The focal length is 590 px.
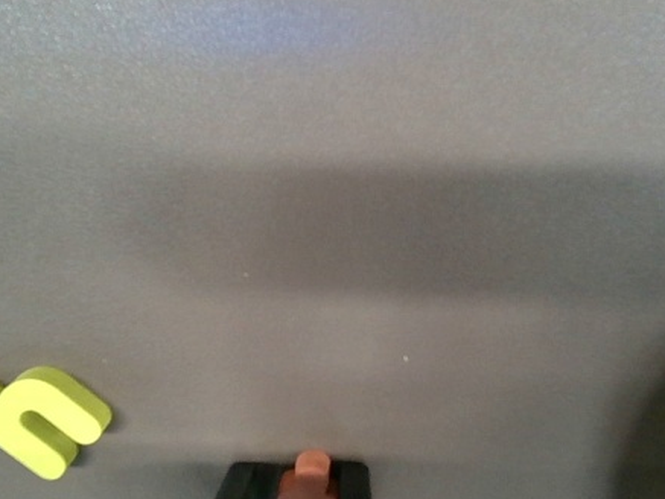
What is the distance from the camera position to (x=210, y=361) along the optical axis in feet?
0.48

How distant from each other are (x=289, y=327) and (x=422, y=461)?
0.05 metres

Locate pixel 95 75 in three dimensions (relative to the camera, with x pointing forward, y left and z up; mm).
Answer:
(129, 51, 37)

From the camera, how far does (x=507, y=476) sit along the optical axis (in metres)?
0.15

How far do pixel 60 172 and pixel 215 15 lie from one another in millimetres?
49

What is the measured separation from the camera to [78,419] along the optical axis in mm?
142

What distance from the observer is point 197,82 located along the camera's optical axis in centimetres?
13.0

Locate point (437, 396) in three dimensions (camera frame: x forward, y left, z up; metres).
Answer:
(0.147, -0.027, -0.037)

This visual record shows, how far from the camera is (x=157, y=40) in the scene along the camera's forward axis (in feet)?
0.42

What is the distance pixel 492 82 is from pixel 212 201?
67mm

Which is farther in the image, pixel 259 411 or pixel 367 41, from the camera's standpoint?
pixel 259 411

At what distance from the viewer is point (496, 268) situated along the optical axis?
13.9 cm

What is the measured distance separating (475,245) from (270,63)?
0.06 meters

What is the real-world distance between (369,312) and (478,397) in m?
0.04

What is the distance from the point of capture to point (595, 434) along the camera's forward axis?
0.15 metres

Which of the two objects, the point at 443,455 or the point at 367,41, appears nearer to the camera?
the point at 367,41

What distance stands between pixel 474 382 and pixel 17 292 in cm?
11.4

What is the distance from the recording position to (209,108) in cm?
13.1

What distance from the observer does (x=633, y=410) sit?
0.15 meters

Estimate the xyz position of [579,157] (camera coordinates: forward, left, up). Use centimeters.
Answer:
(13.3, -5.6, 2.1)

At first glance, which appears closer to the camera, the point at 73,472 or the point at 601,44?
the point at 601,44
